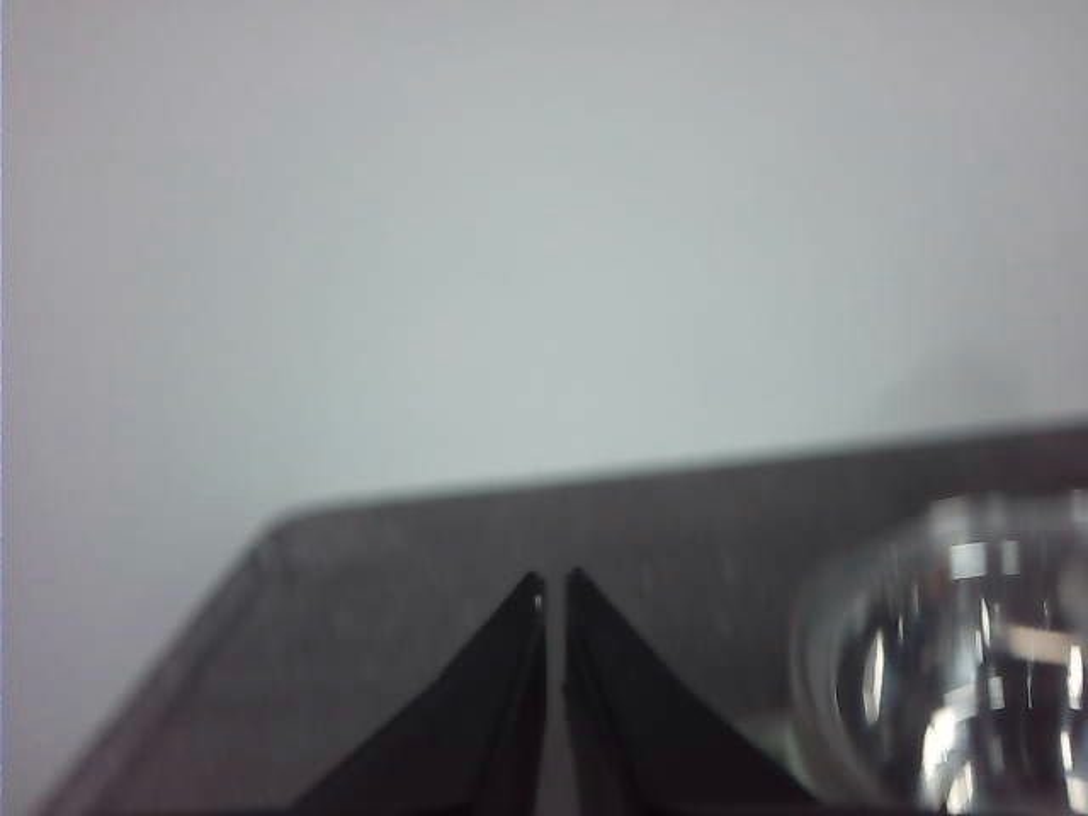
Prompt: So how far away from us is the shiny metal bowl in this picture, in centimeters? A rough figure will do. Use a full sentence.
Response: Relative to the camera, the shiny metal bowl sits at a depth of 36cm.

